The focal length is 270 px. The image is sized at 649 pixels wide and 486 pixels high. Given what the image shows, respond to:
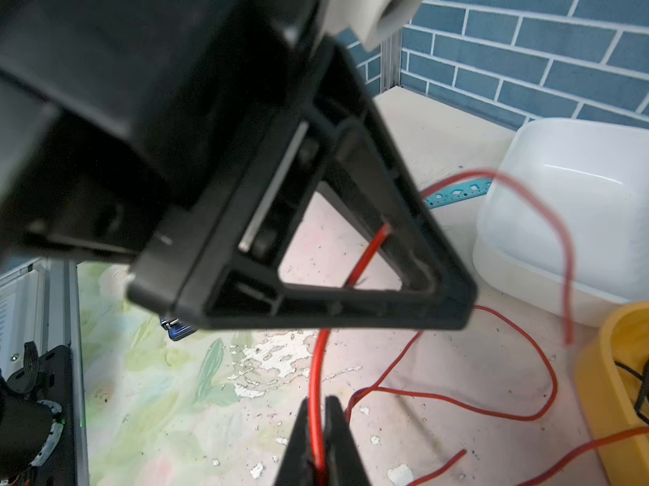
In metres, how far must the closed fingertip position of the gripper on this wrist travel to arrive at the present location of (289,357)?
0.217

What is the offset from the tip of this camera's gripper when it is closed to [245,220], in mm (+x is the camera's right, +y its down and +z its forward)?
(-11, -58, -40)

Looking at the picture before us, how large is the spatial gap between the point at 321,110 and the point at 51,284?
57.1cm

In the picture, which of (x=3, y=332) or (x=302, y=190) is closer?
(x=302, y=190)

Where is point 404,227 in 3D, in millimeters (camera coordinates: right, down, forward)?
(23, -4, 79)

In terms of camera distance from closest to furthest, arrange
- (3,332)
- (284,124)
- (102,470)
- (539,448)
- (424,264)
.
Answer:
(284,124) < (424,264) < (539,448) < (102,470) < (3,332)

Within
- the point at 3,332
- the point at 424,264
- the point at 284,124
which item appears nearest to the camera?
the point at 284,124

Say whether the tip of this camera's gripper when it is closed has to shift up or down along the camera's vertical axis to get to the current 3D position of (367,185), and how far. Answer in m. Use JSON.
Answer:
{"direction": "up", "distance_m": 0.069}

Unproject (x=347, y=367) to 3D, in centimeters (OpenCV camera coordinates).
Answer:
(2.3, 12.2, 28.1)

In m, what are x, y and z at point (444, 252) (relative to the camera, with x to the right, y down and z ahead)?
(0.036, 0.003, 0.083)

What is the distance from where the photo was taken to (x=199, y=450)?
10.04 inches

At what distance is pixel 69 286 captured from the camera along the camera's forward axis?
411 mm

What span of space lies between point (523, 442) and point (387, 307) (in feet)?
0.831

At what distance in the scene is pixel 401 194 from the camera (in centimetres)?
7.9

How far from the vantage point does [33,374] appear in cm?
30.7

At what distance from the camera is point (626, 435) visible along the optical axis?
0.174 meters

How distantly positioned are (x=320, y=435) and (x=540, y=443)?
0.851 feet

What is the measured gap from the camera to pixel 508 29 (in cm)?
44.9

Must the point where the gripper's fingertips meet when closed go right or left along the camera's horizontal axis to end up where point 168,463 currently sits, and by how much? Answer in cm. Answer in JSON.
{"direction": "left", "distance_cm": 14.8}

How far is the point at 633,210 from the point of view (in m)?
0.340

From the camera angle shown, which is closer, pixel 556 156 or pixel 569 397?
pixel 569 397

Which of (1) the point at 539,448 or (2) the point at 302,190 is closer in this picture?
(2) the point at 302,190

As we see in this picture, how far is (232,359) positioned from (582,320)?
358 millimetres

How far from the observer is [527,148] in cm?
38.7

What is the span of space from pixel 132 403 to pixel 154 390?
1.01 inches

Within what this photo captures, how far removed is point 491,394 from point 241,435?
23.8 centimetres

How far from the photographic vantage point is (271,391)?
27.9cm
